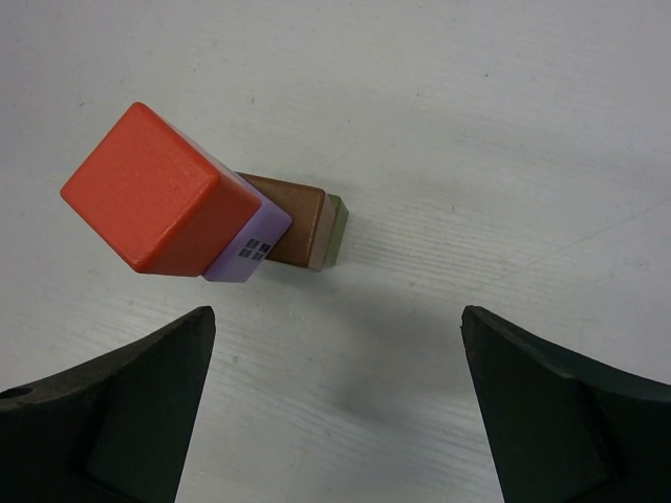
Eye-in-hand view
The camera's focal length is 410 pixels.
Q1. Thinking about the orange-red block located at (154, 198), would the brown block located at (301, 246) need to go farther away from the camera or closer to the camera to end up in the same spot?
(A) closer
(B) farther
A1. (A) closer

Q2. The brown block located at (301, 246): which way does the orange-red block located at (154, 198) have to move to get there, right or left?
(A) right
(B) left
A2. (A) right

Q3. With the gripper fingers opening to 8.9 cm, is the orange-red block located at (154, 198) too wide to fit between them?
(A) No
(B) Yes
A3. (A) No

